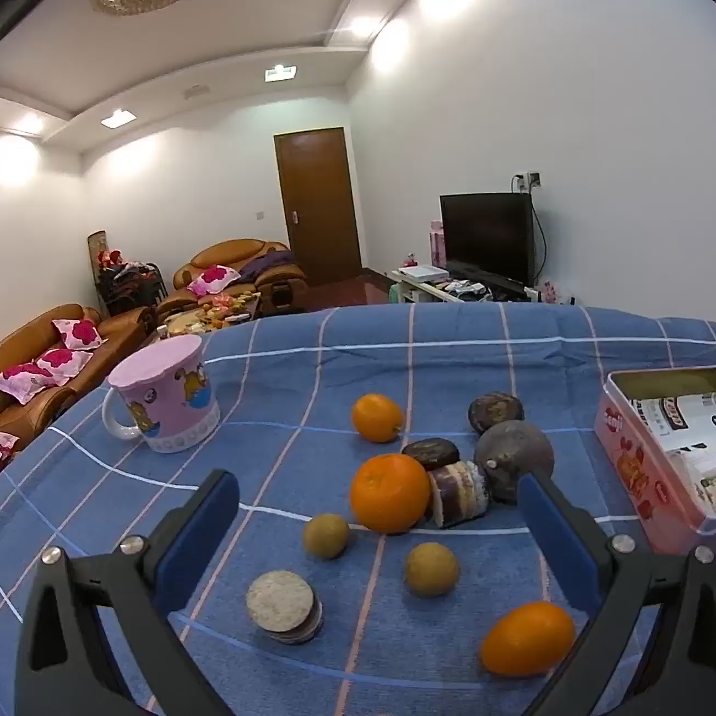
**From the camera's view, which side of the pink mug @ (167, 394) faces away from the oval orange fruit @ (391, 486), right or left, so a sideways reach there won't hit the oval orange fruit @ (391, 486)?**
left

**For a narrow frame that holds only half the photo, right or left, which half should go in so the pink mug @ (167, 394) is included?**
left

**Of the two sideways gaps around the dark purple round fruit @ (492, 408), is the gap to the left border the larger one?**
yes

